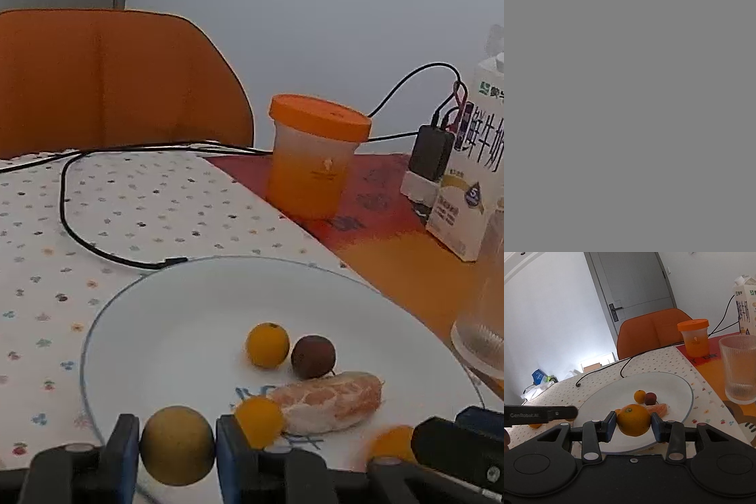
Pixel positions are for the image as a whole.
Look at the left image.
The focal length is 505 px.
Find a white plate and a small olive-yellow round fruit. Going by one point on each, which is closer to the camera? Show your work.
White plate: at (186, 301), depth ≈ 29.2 cm
Small olive-yellow round fruit: at (177, 446), depth ≈ 13.3 cm
Comparison: 13.3 < 29.2
Closer to the camera: small olive-yellow round fruit
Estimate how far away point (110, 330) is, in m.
0.248
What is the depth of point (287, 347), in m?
0.279
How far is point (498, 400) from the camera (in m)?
0.285
